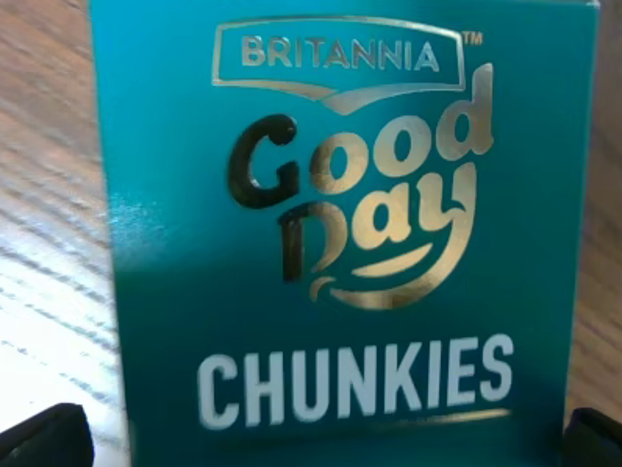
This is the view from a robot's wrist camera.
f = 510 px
To line the gripper up with the teal packet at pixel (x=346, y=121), it should move 0 centimetres right and 6 centimetres up.
